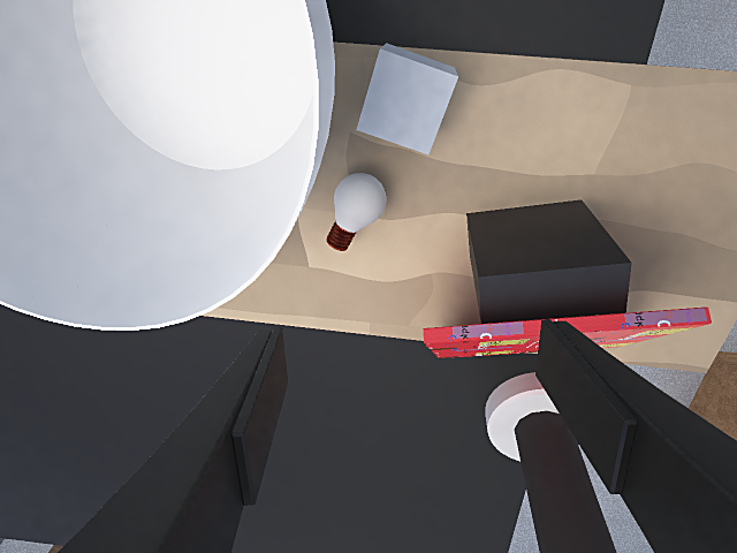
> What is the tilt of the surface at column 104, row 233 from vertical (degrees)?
~11 deg.
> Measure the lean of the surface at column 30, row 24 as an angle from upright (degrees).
~17 deg.
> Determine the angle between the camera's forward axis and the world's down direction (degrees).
~31 deg.
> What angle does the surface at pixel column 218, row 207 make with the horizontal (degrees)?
~74 deg.
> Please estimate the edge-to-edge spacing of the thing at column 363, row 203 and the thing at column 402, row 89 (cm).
~3.2 centimetres.
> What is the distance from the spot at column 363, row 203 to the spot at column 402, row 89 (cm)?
~7.3 centimetres.
